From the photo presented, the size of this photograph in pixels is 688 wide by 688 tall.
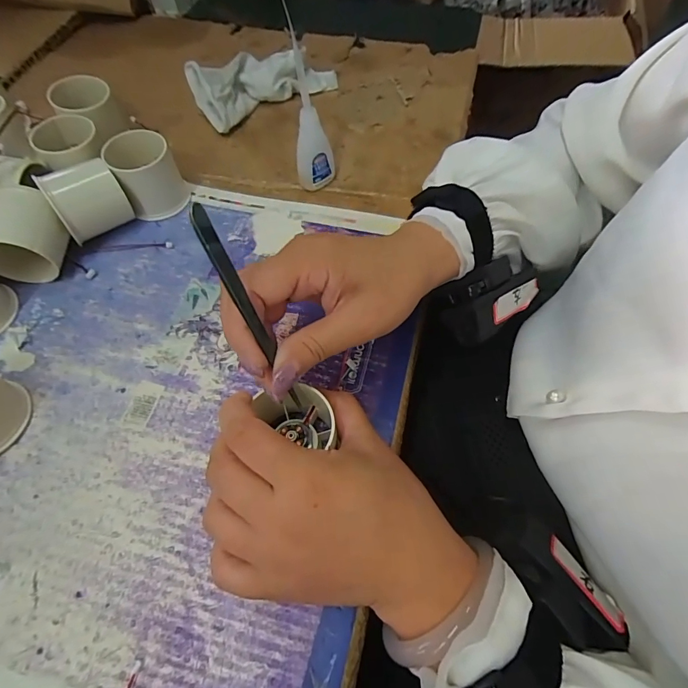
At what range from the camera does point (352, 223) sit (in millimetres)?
348

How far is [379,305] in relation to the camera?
20.7cm

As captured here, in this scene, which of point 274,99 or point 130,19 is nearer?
point 274,99

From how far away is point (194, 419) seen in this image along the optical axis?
0.872 ft

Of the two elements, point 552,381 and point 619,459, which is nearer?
point 619,459

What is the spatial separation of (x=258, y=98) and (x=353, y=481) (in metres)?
0.423

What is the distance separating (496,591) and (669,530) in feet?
0.245

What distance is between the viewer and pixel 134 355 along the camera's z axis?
0.288 meters

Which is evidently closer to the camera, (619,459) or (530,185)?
(619,459)

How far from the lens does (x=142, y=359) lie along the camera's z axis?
0.286 meters

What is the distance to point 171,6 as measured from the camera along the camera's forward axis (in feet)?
1.849

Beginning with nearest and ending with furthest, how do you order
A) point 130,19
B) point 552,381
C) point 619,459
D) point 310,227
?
1. point 619,459
2. point 552,381
3. point 310,227
4. point 130,19

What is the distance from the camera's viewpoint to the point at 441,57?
48.0 centimetres

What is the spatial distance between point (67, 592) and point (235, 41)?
601 mm

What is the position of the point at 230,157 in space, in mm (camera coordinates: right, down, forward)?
(-111, -183, 395)

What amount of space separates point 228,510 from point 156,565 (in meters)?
0.069

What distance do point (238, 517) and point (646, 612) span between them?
18.7 centimetres

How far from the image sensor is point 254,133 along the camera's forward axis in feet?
1.387

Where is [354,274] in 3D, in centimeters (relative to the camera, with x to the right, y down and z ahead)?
(0.5, -3.5, 20.0)

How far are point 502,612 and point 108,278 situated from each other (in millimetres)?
341

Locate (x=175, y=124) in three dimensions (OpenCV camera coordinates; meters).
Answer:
(-0.177, -0.230, 0.422)

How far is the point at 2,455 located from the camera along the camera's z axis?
0.254 m

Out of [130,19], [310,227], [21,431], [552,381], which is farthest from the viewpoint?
[130,19]
